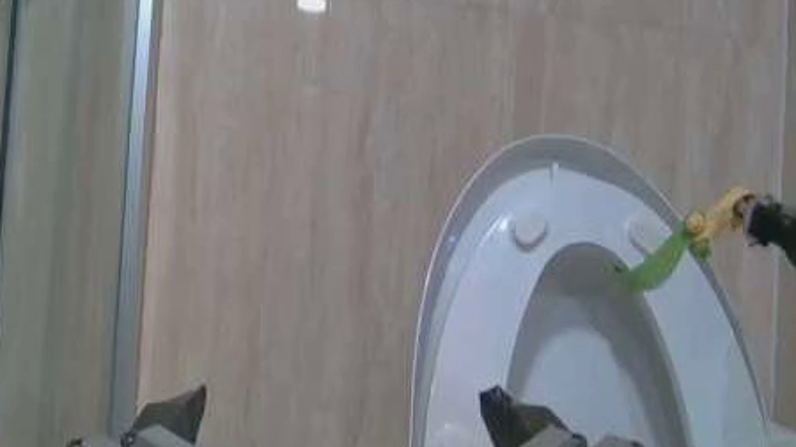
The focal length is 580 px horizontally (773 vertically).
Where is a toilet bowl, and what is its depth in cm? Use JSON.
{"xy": [527, 311], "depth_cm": 67.7}
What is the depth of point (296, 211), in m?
0.953
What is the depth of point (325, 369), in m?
0.943
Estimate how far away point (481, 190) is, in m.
0.686
